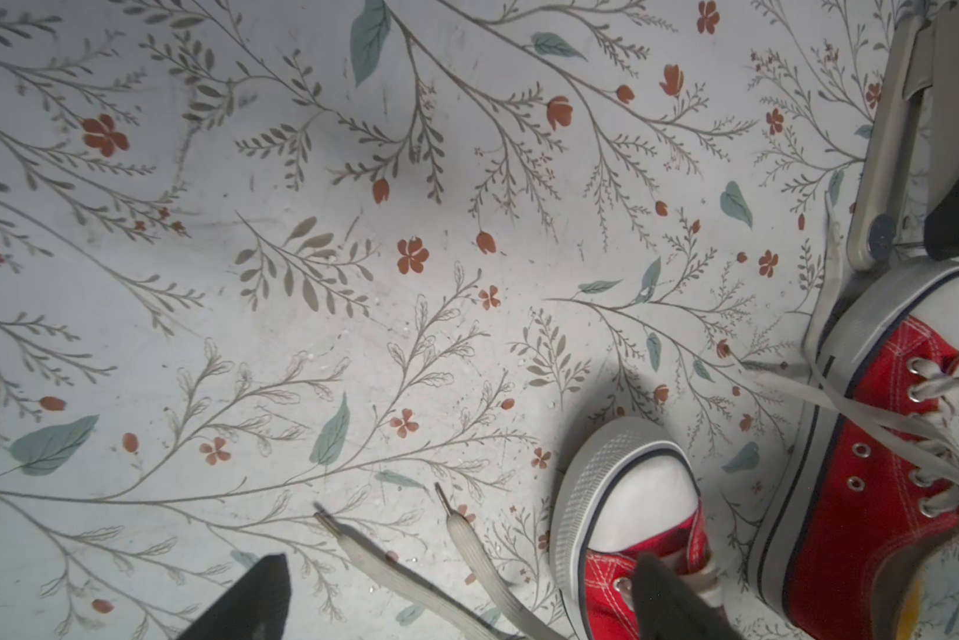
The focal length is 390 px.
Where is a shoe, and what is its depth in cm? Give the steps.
Pixel: (630, 506)
Endpoints: (551, 573), (706, 538)
Span in the image = √((706 - 551)² + (573 - 538)²) = 159 px
Actual span ≈ 8.3 cm
Distance from the camera = focal length · actual span / span in the image = 390 · 8.3 / 159 = 20.4 cm
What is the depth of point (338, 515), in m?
0.200
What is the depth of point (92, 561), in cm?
17.2
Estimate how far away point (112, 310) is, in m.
0.163
